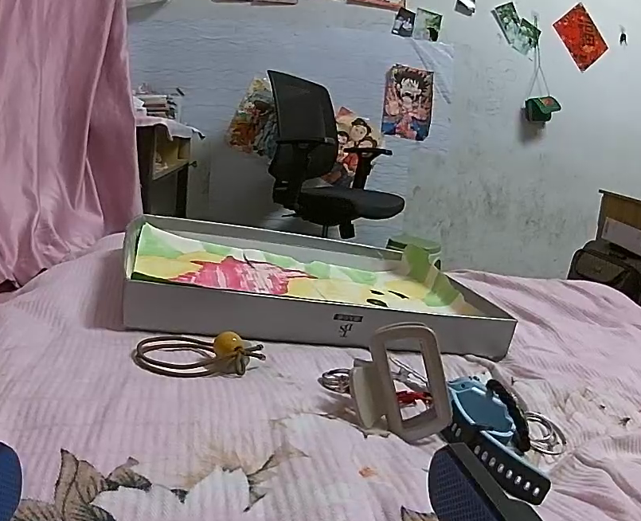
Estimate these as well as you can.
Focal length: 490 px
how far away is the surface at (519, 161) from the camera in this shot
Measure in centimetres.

250.0 cm.

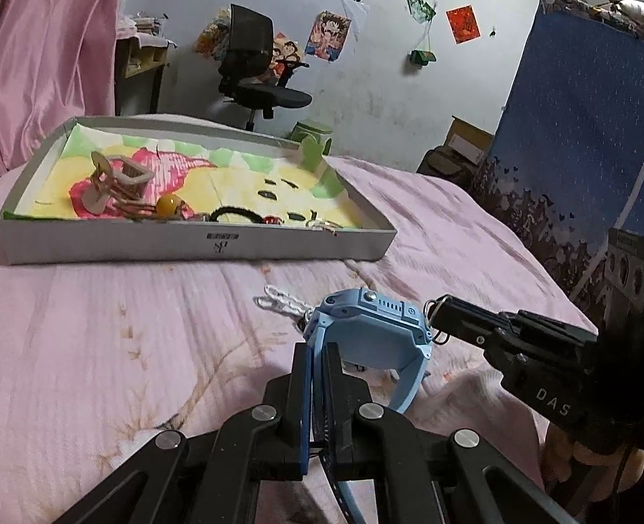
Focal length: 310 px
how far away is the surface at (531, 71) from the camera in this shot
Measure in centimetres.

98.7 cm.

